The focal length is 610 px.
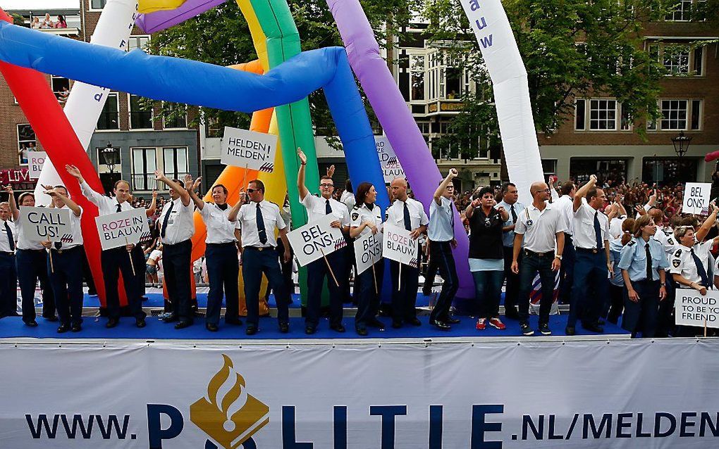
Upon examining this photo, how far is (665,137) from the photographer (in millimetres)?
31516

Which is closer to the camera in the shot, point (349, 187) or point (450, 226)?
point (450, 226)

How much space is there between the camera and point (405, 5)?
19.2 m

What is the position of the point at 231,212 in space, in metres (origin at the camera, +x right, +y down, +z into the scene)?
(-1.44, -0.13, 6.86)

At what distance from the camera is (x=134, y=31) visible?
3139 centimetres

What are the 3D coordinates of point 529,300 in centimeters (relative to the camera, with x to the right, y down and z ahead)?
(192, 86, 693)

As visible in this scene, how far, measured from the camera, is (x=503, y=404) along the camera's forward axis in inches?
199

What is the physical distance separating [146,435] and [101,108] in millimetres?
5052

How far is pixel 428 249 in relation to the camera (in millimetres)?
7316

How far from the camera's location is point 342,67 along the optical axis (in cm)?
748

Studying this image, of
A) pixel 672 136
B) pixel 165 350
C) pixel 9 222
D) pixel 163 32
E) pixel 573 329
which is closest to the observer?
pixel 165 350

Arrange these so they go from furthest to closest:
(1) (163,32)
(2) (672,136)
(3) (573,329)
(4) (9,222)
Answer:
(2) (672,136) > (1) (163,32) > (4) (9,222) > (3) (573,329)

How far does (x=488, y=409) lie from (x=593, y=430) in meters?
0.91

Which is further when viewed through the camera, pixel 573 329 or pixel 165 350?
pixel 573 329

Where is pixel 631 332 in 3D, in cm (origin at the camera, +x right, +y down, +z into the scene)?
(313, 124, 702)

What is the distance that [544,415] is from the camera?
16.6 feet

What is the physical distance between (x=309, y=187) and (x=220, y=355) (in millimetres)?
3146

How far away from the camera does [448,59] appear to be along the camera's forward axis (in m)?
23.1

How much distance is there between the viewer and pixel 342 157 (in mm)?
32125

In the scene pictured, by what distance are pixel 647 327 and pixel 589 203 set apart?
1627 mm

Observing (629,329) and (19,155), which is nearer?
(629,329)

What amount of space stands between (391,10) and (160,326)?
14.1 meters

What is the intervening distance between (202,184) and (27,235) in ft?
83.0
